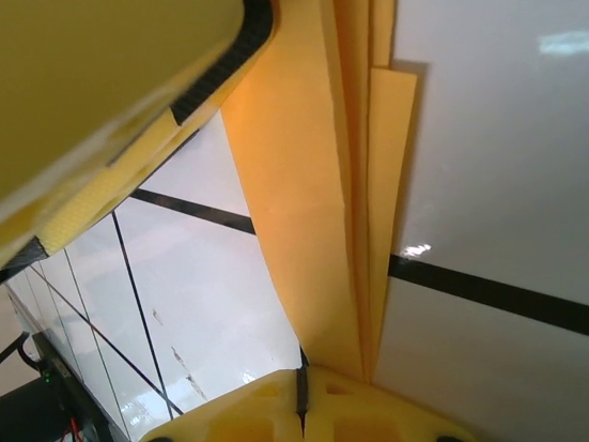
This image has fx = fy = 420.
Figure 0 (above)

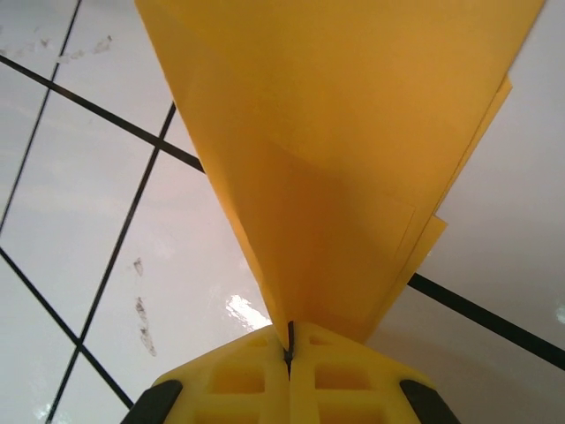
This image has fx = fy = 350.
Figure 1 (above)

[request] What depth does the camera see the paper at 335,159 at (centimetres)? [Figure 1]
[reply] Estimated at 11 cm.
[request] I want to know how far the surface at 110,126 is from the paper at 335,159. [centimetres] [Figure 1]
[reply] That's roughly 12 cm.
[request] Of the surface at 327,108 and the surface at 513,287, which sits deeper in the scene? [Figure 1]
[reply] The surface at 327,108 sits farther back.
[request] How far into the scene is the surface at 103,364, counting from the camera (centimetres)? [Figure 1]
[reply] I'd estimate 15 cm.
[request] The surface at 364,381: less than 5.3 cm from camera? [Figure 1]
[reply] no
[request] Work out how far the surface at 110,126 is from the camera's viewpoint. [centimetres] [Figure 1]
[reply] Roughly 16 cm from the viewpoint.
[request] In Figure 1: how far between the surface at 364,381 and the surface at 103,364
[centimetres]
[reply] My estimate is 13 cm.
